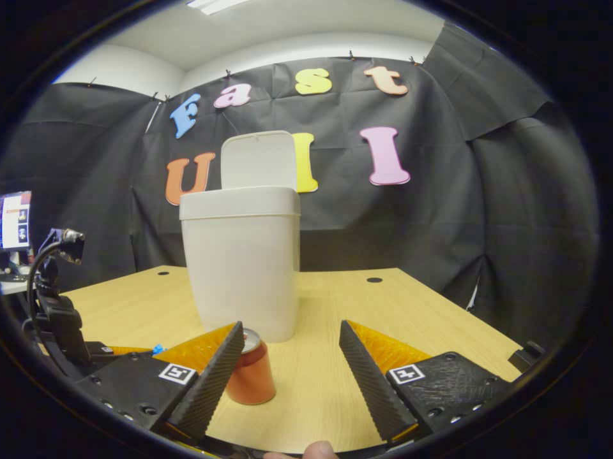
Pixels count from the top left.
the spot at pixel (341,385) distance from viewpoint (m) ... 0.182
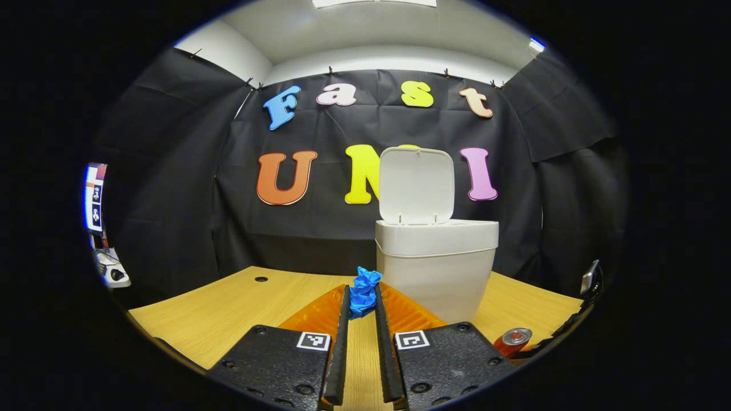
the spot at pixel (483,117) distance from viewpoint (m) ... 0.726
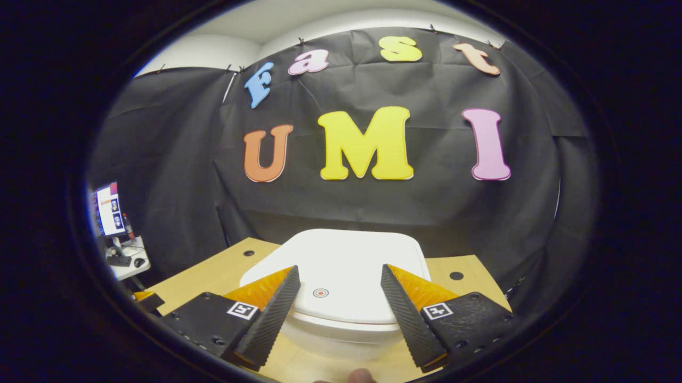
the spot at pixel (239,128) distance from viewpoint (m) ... 0.756
